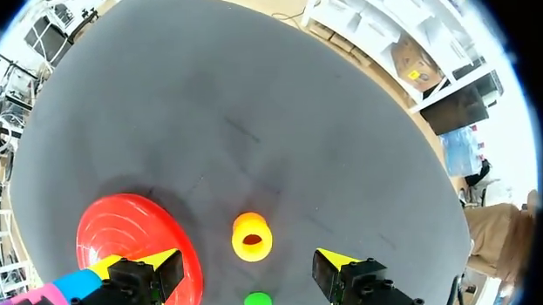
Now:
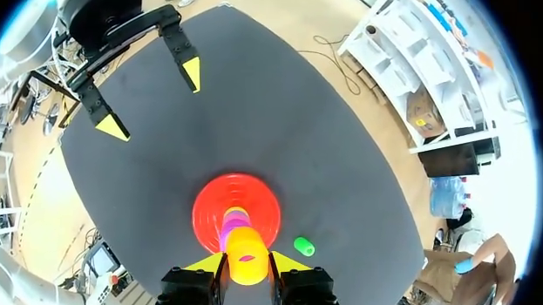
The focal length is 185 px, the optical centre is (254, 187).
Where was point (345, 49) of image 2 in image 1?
[308, 17]
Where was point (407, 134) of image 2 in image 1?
[403, 93]
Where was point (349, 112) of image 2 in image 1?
[306, 39]
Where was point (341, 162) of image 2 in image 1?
[312, 120]
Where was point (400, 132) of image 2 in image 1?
[395, 92]
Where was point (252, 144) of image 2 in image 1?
[129, 138]
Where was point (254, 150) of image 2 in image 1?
[132, 147]
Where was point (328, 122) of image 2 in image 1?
[265, 58]
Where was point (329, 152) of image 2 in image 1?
[279, 107]
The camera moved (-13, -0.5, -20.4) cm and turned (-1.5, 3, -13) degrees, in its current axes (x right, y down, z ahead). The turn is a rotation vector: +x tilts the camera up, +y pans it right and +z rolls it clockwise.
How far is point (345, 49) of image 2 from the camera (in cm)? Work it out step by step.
Same point in image 1: (308, 17)
Lens distortion: too large to triangulate
Depth ≈ 108.9 cm
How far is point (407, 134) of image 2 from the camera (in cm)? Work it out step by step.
Same point in image 1: (403, 93)
Lens distortion: too large to triangulate
Depth ≈ 123.4 cm
